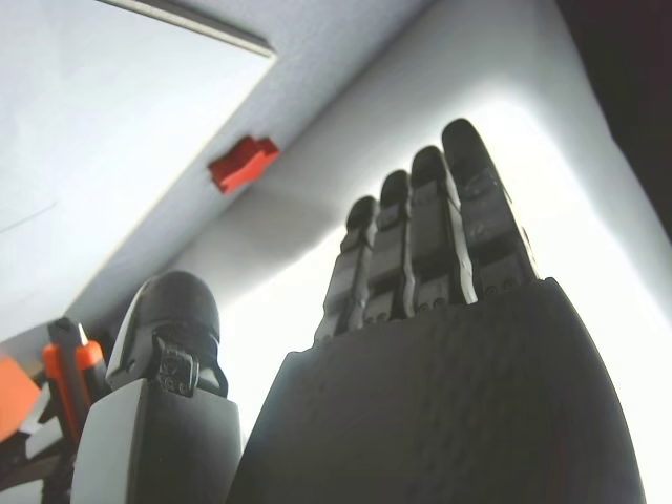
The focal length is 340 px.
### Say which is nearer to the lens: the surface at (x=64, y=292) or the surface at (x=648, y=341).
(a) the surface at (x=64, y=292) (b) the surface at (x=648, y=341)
a

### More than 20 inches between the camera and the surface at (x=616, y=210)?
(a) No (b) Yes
a

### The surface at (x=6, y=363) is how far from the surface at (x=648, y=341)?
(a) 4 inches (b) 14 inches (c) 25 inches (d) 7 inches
c

